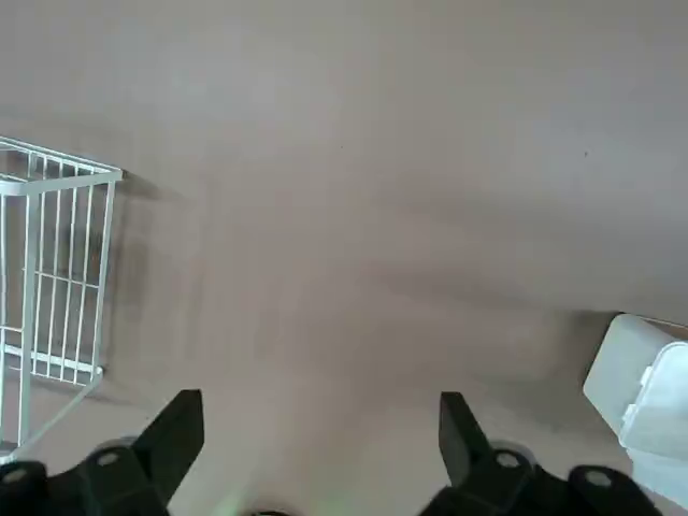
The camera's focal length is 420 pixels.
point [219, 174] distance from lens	528 millimetres.
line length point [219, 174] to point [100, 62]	188 millimetres.
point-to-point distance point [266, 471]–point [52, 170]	527 millimetres.
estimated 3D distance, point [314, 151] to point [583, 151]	330 millimetres.
